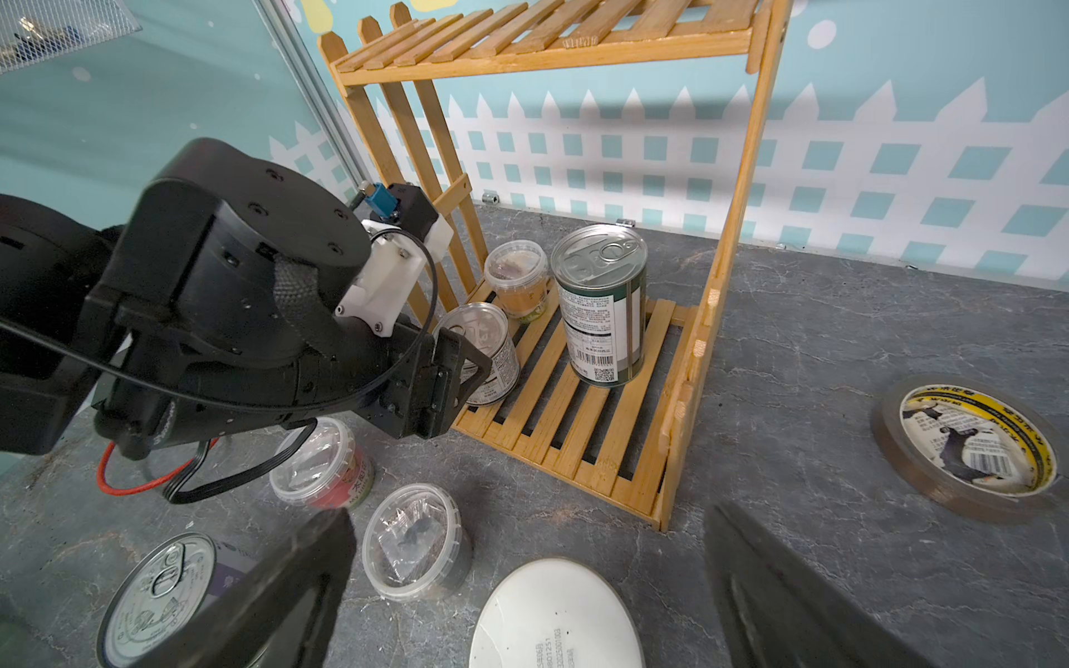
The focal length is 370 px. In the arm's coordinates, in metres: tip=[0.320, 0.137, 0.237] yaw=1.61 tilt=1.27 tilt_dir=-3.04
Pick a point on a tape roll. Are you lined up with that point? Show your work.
Tape roll: at (963, 485)
Where the gripper would land if it went straight down: (578, 635)
Error right in the picture ≈ 0.266 m
Error up in the picture ≈ 0.082 m
Picture right, in the arm's axes = (cos(yaw), sin(yaw)) = (cos(1.61), sin(1.61)) = (-0.039, 0.999)
Picture up, in the arm's axes = (-sin(yaw), cos(yaw)) = (-0.999, -0.039)
Move = error right × picture right + error up × picture up = 0.266 × (-0.039, 0.999) + 0.082 × (-0.999, -0.039) = (-0.092, 0.263) m
Goal = tip + move = (0.320, 0.137) + (-0.092, 0.263) = (0.228, 0.400) m
Length of the move = √((-0.092)² + 0.263²) = 0.279 m
Lined up (within 0.02 m)? 0.279 ≥ 0.02, so no
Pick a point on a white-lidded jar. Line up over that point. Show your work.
White-lidded jar: at (417, 544)
Where the gripper would land if it went straight down: (578, 635)
Error right in the picture ≈ -0.113 m
Error up in the picture ≈ 0.056 m
Picture right, in the arm's axes = (cos(yaw), sin(yaw)) = (cos(1.61), sin(1.61)) = (-0.039, 0.999)
Picture up, in the arm's axes = (-sin(yaw), cos(yaw)) = (-0.999, -0.039)
Move = error right × picture right + error up × picture up = -0.113 × (-0.039, 0.999) + 0.056 × (-0.999, -0.039) = (-0.052, -0.115) m
Goal = tip + move = (0.320, 0.137) + (-0.052, -0.115) = (0.268, 0.022) m
Length of the move = √((-0.052)² + (-0.115)²) = 0.126 m
Already lined up (within 0.02 m)? 0.126 ≥ 0.02, so no
